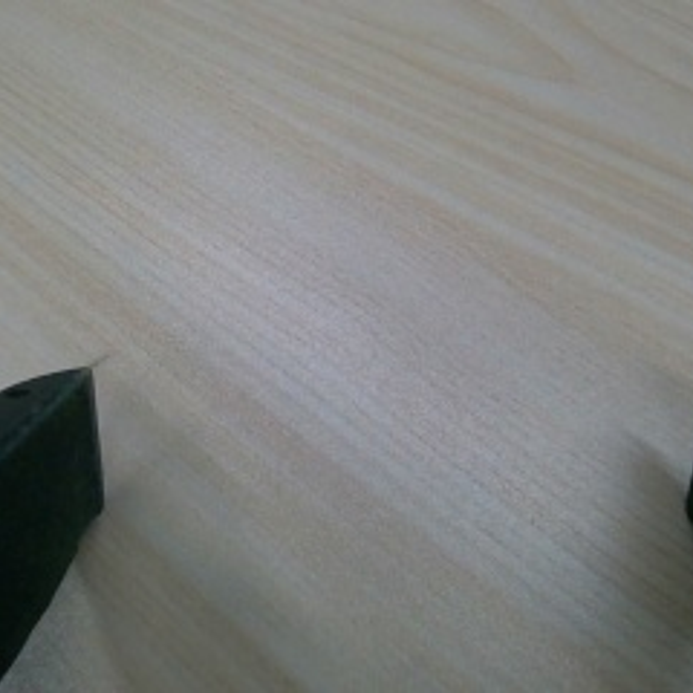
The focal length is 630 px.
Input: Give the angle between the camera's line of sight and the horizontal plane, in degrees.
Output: 63
